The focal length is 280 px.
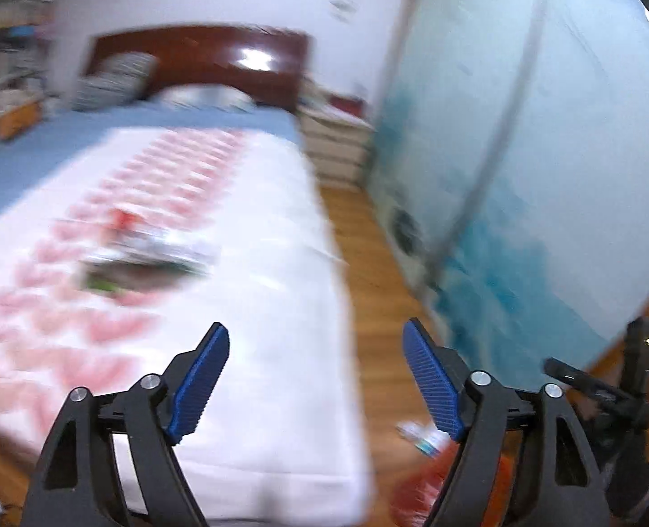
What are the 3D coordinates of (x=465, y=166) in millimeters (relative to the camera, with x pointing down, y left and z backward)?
(-399, -587, -992)

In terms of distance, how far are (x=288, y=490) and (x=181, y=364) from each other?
19.0cm

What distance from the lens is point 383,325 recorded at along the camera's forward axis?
3.611 feet

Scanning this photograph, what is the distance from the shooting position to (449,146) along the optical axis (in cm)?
108.4

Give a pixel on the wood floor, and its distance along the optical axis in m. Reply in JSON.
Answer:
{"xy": [377, 283], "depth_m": 1.292}

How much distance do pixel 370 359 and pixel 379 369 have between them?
5.4 cm

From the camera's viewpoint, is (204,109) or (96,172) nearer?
(96,172)

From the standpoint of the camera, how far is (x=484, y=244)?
890mm

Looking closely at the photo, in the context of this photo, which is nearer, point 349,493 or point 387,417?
point 349,493

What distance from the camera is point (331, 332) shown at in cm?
35.1

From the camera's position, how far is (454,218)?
41.67 inches

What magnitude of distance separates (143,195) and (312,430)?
57.3 centimetres

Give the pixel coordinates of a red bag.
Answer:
(422, 490)

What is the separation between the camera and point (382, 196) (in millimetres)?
1723

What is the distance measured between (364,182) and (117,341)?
198.1cm

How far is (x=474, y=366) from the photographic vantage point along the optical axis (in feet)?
2.842

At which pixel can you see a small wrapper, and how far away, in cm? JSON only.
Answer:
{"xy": [422, 438], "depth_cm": 74.8}

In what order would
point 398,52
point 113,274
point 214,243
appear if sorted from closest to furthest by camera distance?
point 113,274 → point 214,243 → point 398,52

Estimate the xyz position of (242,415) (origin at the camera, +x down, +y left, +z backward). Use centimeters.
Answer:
(13.9, 7.4, -21.7)

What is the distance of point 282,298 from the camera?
35.6 cm

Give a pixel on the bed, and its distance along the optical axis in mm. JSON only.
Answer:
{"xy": [269, 283], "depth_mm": 371}
